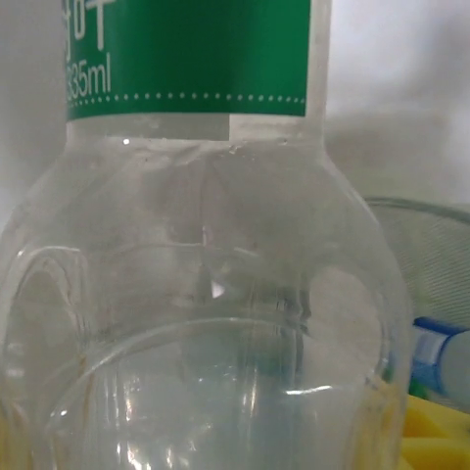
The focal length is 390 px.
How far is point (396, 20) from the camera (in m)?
0.319
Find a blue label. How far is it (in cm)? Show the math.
Pixel: (434, 333)
Opposite edges: (421, 381), (441, 322)
Span in pixels = √((441 - 421)² + (381 - 322)²) = 62 px
Actual span ≈ 5.0 cm
Distance = focal length × actual span / span in pixels = 390 × 5.0 / 62 = 31.5 cm
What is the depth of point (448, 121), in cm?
38.3
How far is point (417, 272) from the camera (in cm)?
34.0
